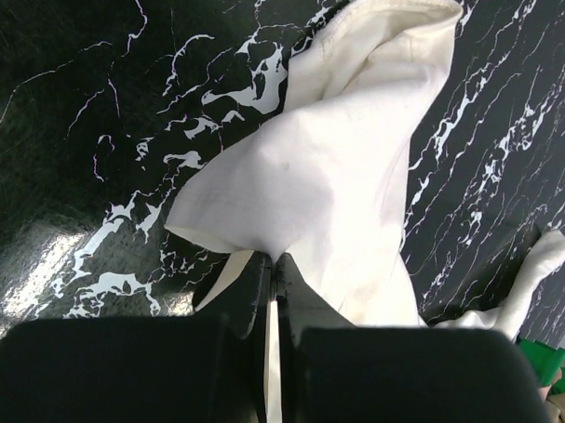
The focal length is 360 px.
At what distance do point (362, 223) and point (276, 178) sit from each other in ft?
0.314

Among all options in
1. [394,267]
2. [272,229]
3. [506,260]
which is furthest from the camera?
[506,260]

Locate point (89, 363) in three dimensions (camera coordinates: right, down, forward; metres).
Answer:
(-0.017, 0.014, 0.032)

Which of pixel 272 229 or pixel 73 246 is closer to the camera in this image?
pixel 272 229

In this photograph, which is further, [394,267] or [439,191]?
[439,191]

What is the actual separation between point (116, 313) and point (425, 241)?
0.917 ft

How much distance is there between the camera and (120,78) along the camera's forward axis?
168mm

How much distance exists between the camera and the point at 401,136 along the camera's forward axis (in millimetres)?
223

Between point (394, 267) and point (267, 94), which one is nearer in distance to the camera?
point (267, 94)

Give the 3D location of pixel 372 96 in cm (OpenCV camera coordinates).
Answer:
(5.1, -6.5, 20.5)

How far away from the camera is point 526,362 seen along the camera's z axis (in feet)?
0.112

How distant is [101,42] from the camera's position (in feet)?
0.524

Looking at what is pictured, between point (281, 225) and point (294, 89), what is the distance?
0.327 ft

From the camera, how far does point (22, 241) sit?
16.4 cm

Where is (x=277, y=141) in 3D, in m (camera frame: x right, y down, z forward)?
(-0.002, -0.032, 0.168)

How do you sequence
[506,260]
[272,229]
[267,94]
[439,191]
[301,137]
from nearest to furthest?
[272,229]
[301,137]
[267,94]
[439,191]
[506,260]

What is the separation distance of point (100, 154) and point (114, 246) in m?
0.048

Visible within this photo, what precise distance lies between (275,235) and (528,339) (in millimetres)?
641

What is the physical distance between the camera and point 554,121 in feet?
1.445

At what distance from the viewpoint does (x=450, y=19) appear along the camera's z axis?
0.224 metres

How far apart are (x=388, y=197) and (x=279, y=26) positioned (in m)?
0.132

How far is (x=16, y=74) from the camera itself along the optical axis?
0.146 meters

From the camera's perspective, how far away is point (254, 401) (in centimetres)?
6.7
